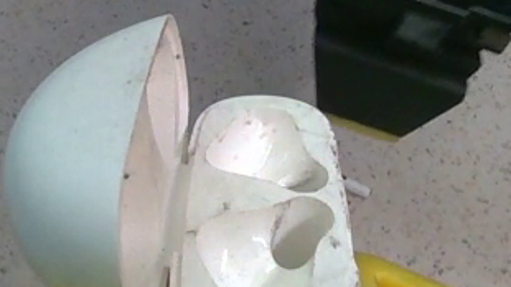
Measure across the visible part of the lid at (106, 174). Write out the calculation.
Physical size ≈ 1.9 cm
Edges: (3, 166), (176, 181)
Size in the image = √((176 - 3)² + (181 - 166)²) = 174 px
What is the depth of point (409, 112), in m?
0.245
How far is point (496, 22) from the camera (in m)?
0.205
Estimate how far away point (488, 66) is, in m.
0.410
